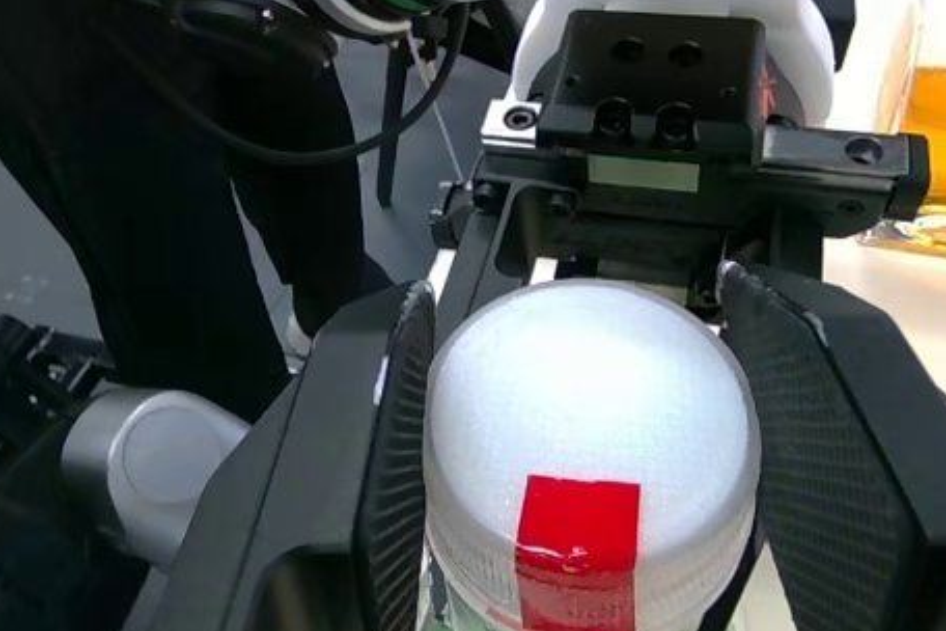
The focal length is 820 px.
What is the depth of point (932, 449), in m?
0.061
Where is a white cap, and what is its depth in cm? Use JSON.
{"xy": [592, 434], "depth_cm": 8.4}
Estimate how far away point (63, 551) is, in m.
0.395
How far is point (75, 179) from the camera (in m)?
0.636
